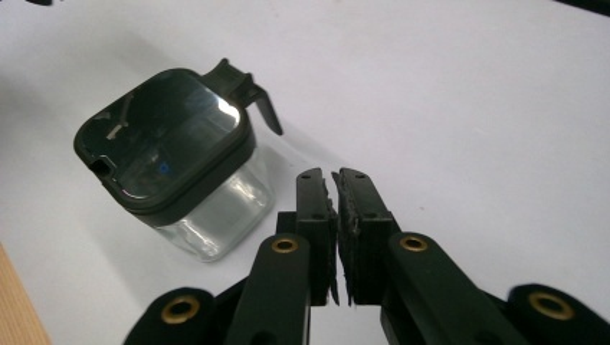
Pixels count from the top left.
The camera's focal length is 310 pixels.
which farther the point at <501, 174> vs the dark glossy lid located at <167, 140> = point at <501, 174>
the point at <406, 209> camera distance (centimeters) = 21.5
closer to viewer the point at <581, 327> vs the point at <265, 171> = point at <581, 327>
